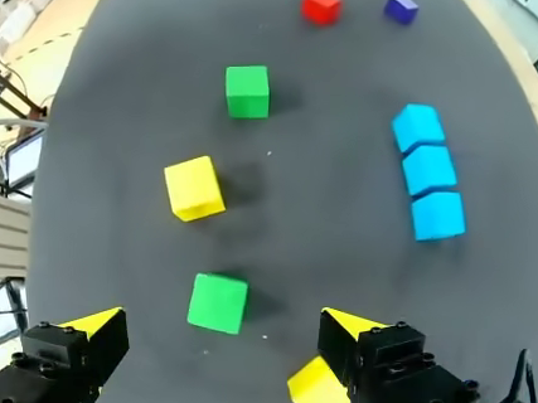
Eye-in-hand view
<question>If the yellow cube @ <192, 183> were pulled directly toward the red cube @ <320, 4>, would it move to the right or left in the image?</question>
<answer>Right.</answer>
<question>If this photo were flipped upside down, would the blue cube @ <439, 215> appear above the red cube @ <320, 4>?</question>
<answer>Yes.</answer>
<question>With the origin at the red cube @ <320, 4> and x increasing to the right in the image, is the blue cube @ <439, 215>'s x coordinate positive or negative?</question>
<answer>Positive.</answer>
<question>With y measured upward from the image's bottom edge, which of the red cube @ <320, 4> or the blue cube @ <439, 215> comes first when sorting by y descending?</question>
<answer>The red cube.</answer>
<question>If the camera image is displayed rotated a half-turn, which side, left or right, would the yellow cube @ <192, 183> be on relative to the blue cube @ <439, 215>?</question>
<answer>Right.</answer>
